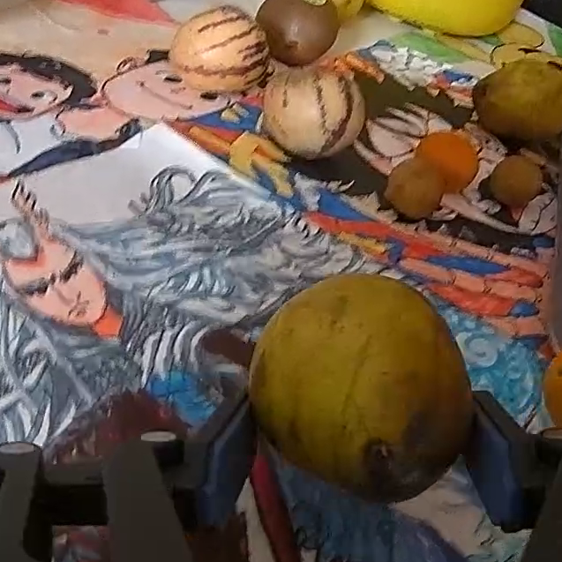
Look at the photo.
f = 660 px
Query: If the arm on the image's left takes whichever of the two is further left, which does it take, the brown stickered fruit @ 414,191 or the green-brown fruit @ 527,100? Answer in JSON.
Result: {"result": "the brown stickered fruit"}
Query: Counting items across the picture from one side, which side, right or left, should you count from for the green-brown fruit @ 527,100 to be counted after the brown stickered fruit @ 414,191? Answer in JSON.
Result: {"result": "left"}
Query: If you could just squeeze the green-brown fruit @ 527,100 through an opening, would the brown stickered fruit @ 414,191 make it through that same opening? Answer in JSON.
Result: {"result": "yes"}
